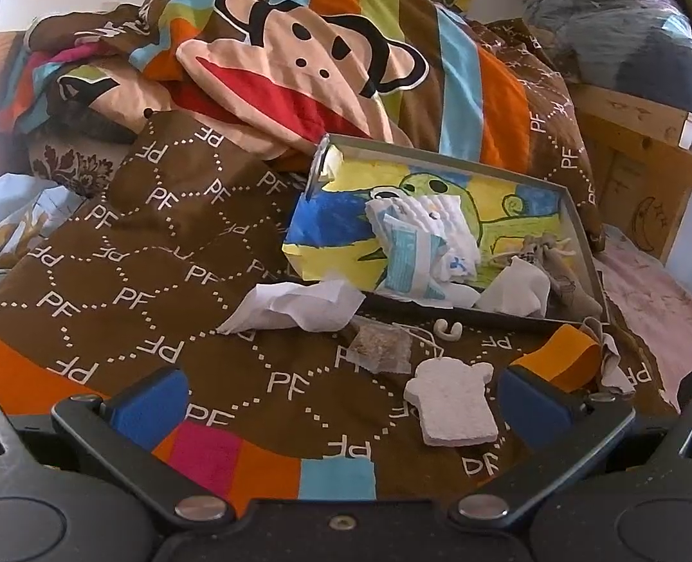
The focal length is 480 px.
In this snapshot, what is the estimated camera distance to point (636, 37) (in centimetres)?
90.8

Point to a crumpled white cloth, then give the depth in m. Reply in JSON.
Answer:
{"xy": [294, 307], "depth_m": 0.392}

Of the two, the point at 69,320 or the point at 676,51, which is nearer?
the point at 69,320

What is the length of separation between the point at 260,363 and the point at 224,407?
0.060 m

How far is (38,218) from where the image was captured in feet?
1.487

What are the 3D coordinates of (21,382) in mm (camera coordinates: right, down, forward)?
(-224, 74, 271)

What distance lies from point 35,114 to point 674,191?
1045mm

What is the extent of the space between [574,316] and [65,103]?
0.685 m

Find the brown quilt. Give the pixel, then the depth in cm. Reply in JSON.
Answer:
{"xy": [182, 261], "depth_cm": 46.8}

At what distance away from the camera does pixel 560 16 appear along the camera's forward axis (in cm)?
103.4

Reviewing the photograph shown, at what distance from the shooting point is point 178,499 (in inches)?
2.38

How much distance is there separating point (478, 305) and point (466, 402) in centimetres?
16.7

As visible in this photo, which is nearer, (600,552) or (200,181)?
(600,552)

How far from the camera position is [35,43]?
0.534 meters

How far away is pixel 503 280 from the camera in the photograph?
0.482 meters

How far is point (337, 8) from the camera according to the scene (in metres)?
0.715

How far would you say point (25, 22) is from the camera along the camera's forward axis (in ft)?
4.001

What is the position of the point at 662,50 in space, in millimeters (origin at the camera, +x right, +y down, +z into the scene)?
(775, -545, 878)

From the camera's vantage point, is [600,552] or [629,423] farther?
[629,423]
